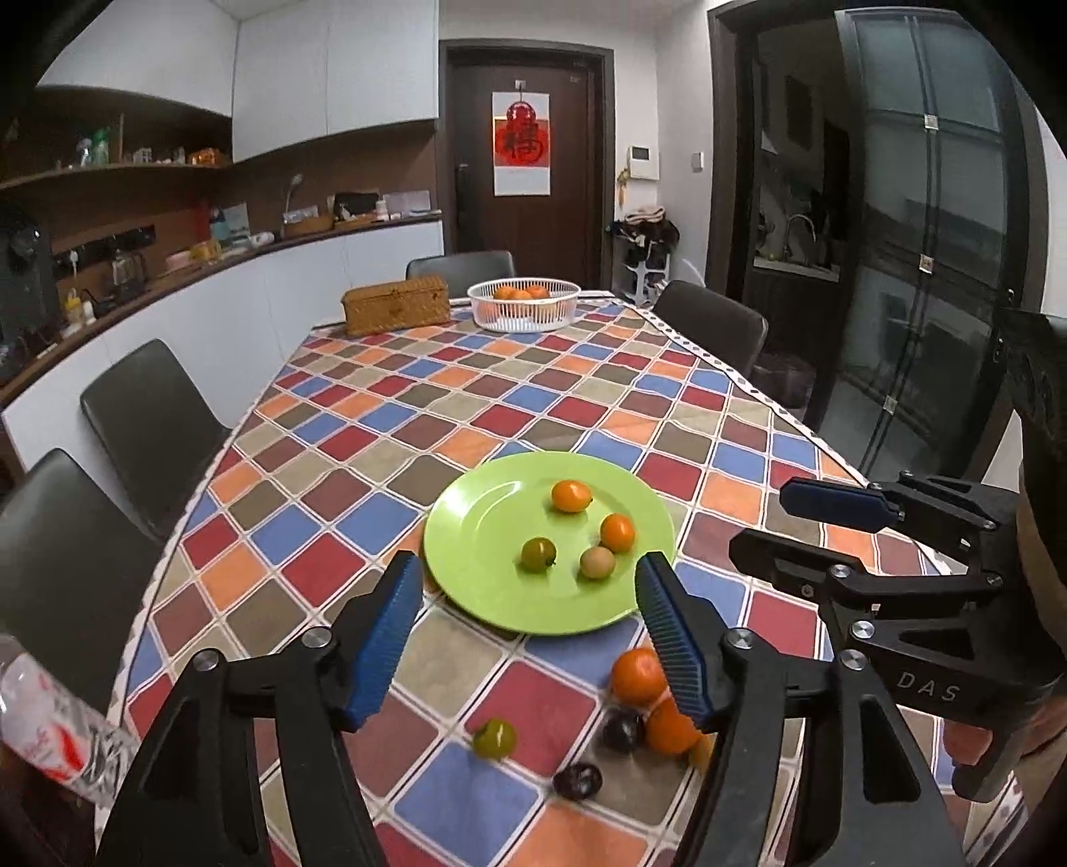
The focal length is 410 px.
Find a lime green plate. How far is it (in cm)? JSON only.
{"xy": [479, 525], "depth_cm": 37.5}
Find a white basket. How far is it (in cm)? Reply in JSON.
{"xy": [542, 314], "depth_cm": 85.5}
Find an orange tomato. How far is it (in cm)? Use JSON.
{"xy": [639, 681], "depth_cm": 22.2}
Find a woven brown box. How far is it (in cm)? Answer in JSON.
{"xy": [417, 302], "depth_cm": 88.3}
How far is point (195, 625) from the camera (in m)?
0.261
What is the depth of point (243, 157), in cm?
116.7
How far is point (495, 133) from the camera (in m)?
1.798
